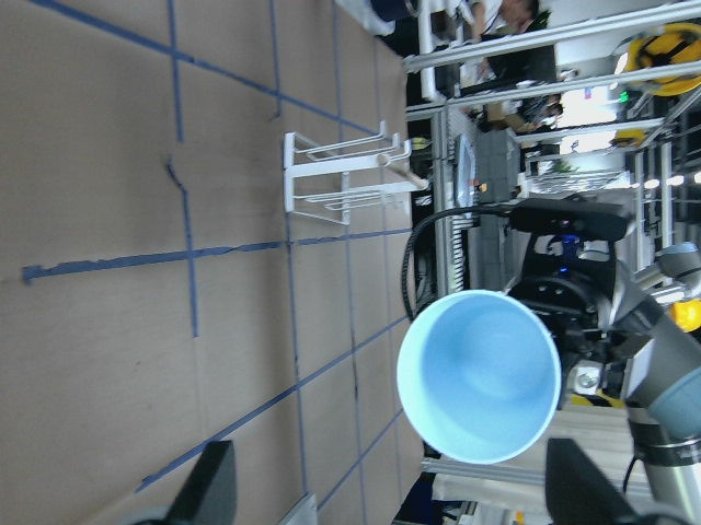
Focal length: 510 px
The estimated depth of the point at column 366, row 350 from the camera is 1.131 meters.
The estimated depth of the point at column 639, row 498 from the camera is 0.593 meters.
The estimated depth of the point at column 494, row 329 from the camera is 0.300 meters.
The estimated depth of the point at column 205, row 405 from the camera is 0.638 meters.
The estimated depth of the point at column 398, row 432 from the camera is 1.315 meters.
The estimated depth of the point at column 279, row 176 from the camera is 0.814 meters.
